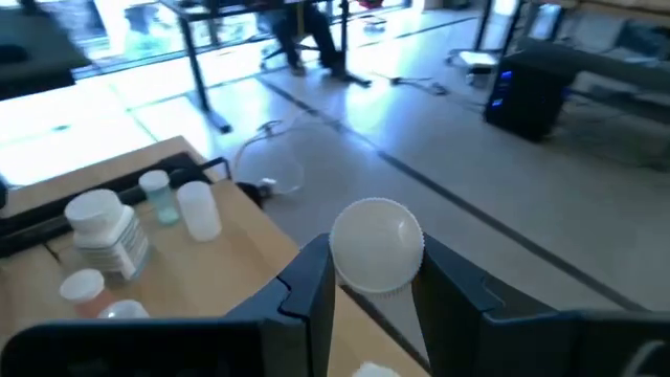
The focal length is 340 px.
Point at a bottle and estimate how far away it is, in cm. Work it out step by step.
Pixel: (154, 179)
Edges: (149, 172), (174, 222)
Apparent span = sqrt((174 - 149)^2 + (222 - 172)^2) = 56 px
Real span: about 6.1 cm
Distance from the camera = focal length * real span / apparent span = 340 * 6.1 / 56 = 37.0 cm
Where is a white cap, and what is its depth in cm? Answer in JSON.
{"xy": [82, 286], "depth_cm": 25.3}
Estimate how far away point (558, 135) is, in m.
2.506
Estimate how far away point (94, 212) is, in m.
0.283
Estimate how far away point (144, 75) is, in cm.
297.5
